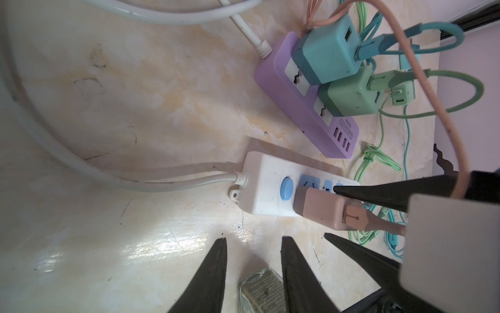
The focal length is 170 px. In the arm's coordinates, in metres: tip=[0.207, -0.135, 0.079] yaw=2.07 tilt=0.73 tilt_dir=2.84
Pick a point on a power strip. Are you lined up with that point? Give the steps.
Power strip: at (260, 184)
Going straight down, the gripper lands at: (206, 211)
Offset right in the picture ≈ 0.037 m
Offset up in the picture ≈ 0.023 m
Picture right, in the arm's axes = (cos(yaw), sin(yaw)) = (cos(2.07), sin(2.07)) = (-0.479, 0.878)
Picture up, in the arm's axes = (-sin(yaw), cos(yaw)) = (-0.878, -0.479)
Move = offset right × picture right + offset up × picture up = 0.037 × (-0.479, 0.878) + 0.023 × (-0.878, -0.479) = (-0.038, 0.021) m
Goal = tip + move = (0.207, -0.135) + (-0.038, 0.021) = (0.169, -0.114) m
Distance to move = √((-0.038)² + 0.021²) = 0.043 m
Lined up (within 0.02 m)? 0.043 ≥ 0.02, so no
